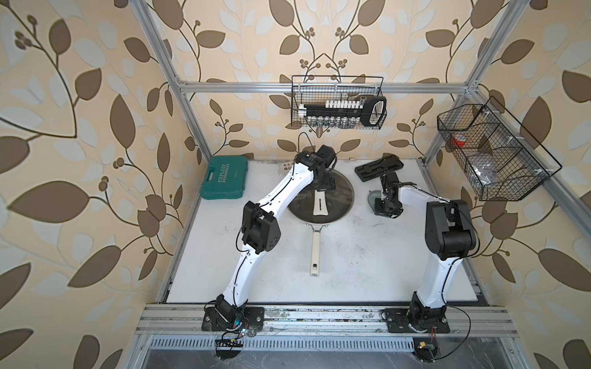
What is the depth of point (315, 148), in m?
1.21
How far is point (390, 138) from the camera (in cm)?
114.6
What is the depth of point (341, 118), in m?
0.88
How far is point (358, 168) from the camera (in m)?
1.15
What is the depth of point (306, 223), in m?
0.90
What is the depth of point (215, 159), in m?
1.23
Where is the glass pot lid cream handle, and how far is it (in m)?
(316, 208), 0.871 m
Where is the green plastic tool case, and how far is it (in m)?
(227, 176), 1.092 m
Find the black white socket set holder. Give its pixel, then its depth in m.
(334, 114), 0.872 m
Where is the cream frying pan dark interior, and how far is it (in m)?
(317, 222), 0.876 m
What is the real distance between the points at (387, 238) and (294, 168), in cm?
55.7
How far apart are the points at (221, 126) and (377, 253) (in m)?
0.91
